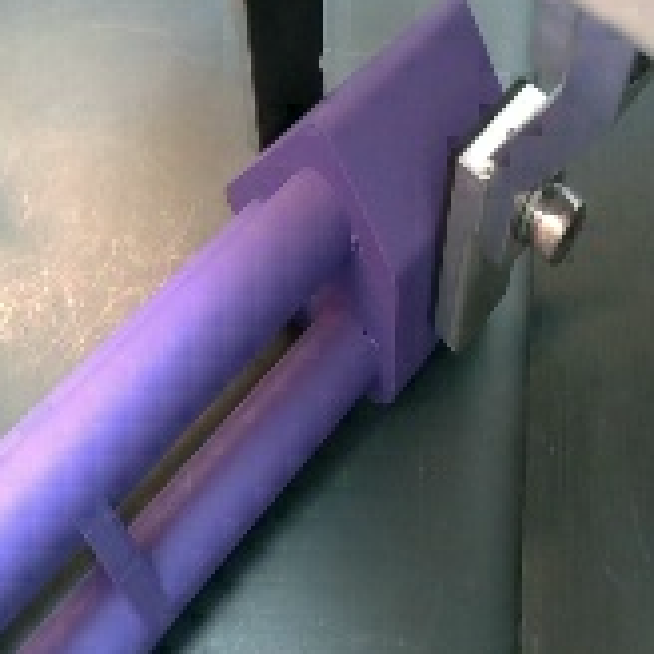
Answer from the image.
(1) Let me know the depth of the surface at (x=321, y=592).
Solution: The depth is 12.5cm.
(2) Straight-line distance, the surface at (x=321, y=592) to the surface at (x=301, y=468)?
Solution: I'd say 2.2cm.
(3) Need depth of the surface at (x=544, y=620) from the camera.
Solution: Depth: 10.9cm.
(4) Is it the case that the surface at (x=392, y=241) is closer to the camera than the surface at (x=113, y=229)?
Solution: Yep
(5) Pick the farther one: the surface at (x=201, y=165) or the surface at (x=289, y=273).
Solution: Looks like the surface at (x=201, y=165).
